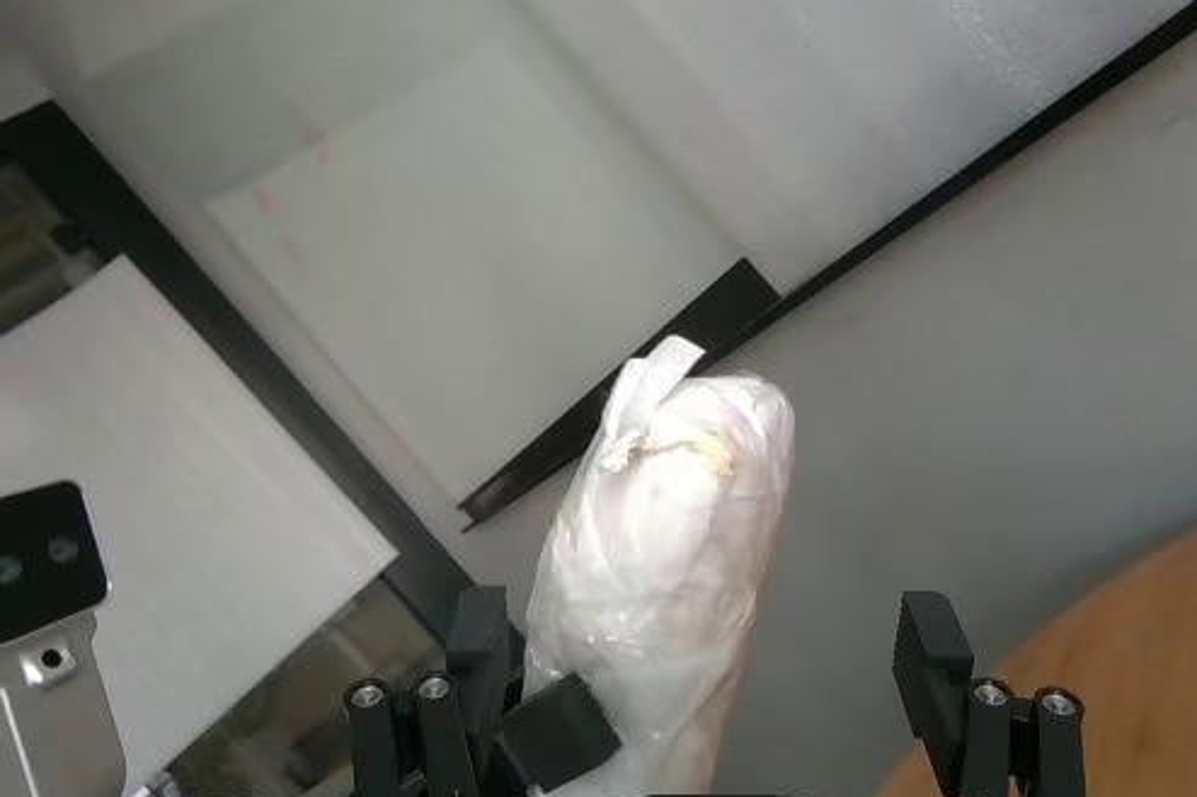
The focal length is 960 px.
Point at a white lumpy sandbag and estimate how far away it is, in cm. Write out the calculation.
Location: (657, 546)
Edges: (542, 563), (754, 613)
Apparent size = √((754 − 542)² + (613 − 563)²) = 218 px
Actual size ≈ 4.5 cm
Distance from the camera = focal length × actual size / apparent size = 960 × 4.5 / 218 = 19.8 cm
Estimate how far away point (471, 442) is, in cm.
172.9
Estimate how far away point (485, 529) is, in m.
2.043
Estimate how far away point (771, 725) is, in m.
1.487
